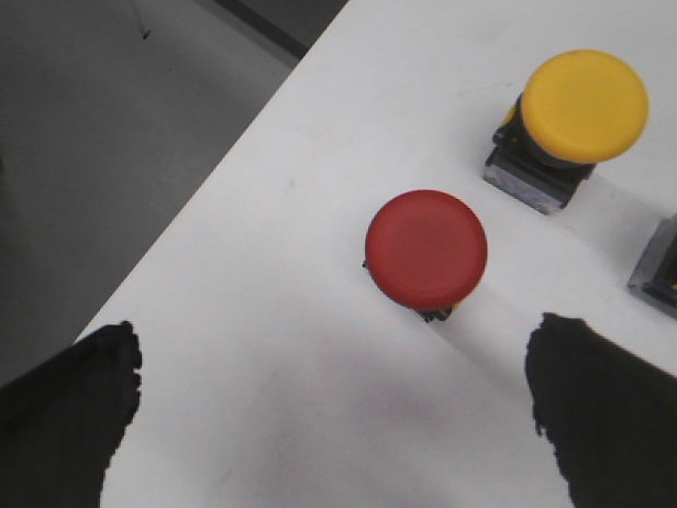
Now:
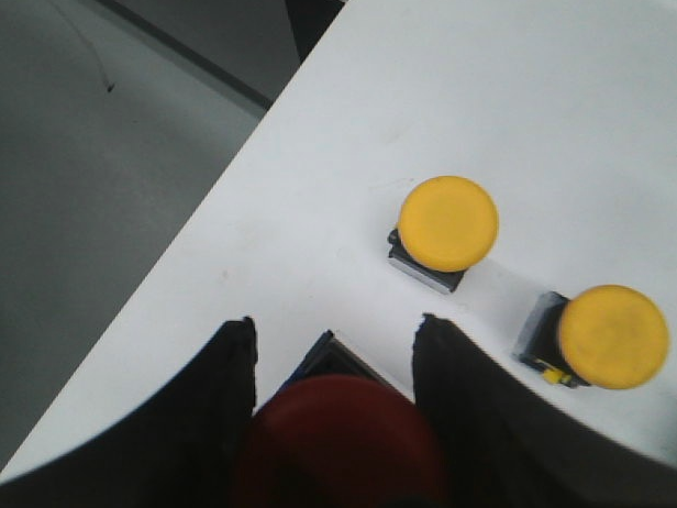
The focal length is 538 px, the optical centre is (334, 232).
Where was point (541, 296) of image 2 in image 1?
[663, 221]
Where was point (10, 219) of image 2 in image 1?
[43, 164]
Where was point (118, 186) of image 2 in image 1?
[151, 135]
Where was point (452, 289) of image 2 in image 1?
[563, 204]
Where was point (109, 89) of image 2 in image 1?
[144, 37]
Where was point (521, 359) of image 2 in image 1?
[645, 289]
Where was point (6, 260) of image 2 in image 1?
[38, 205]
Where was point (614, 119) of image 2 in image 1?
out of view
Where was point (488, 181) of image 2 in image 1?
hidden
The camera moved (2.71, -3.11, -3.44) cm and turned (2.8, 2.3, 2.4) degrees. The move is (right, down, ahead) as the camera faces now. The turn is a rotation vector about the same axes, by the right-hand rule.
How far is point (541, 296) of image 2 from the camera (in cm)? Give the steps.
Match in image 1: (663, 221)
Lens distortion: small
Corrected for the turn = (663, 221) rotated by (-2.8, -2.3, -2.4) degrees = (634, 234)
Parallax in x = 634 - 541 = 93 px
Pixels from centre = 634 - 334 = 300 px
Depth = (focal length * move right - pixels from centre * move ahead) / parallax = (538 * 2.71 - 300 * (-3.44)) / 93 = (1457.98 - (-1032)) / 93 = 2489.98 / 93 = 26.8 cm
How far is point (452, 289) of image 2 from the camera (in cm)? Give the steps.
Match in image 1: (563, 204)
Lens distortion: small
Corrected for the turn = (563, 204) rotated by (-2.8, -2.3, -2.4) degrees = (537, 222)
Parallax in x = 537 - 452 = 85 px
Pixels from centre = 537 - 334 = 203 px
Depth = (focal length * move right - pixels from centre * move ahead) / parallax = (538 * 2.71 - 203 * (-3.44)) / 85 = (1457.98 - (-698.32)) / 85 = 2156.3 / 85 = 25.4 cm
